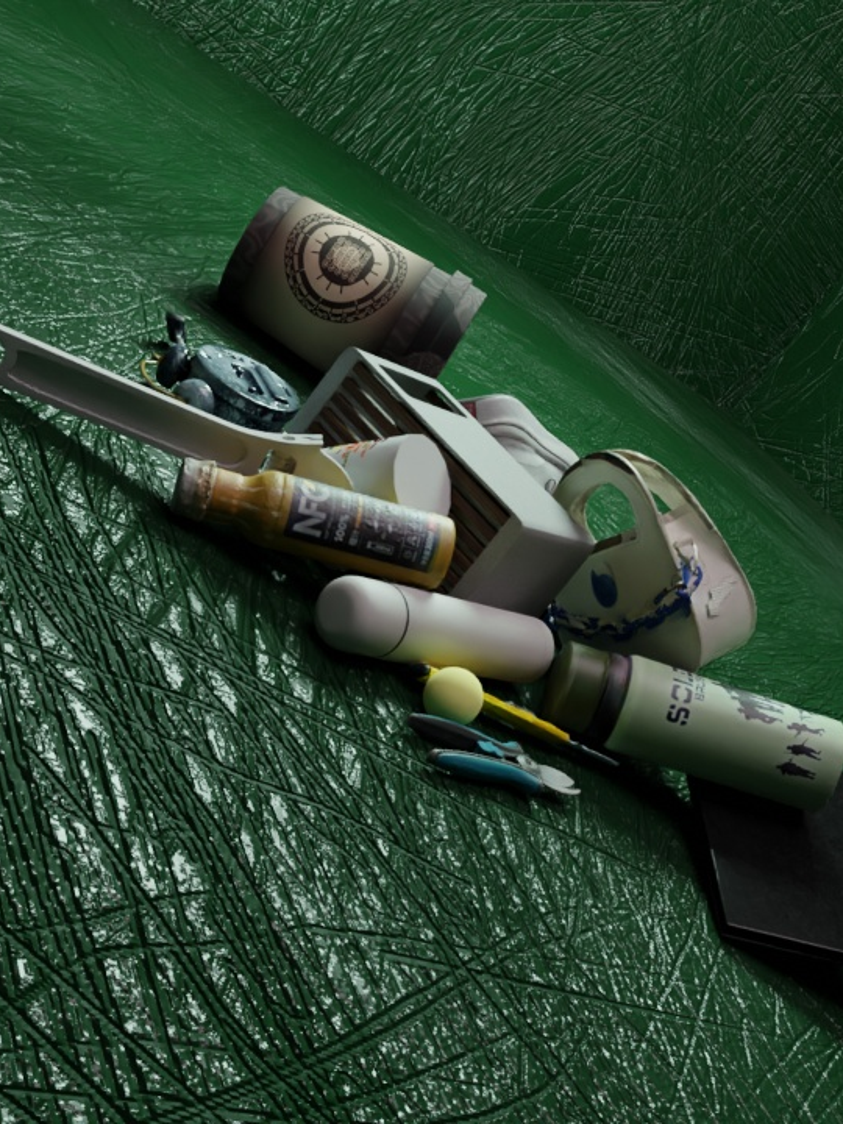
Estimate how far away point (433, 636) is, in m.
0.992
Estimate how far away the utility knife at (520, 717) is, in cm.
103.2
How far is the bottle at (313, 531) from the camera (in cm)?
97.4
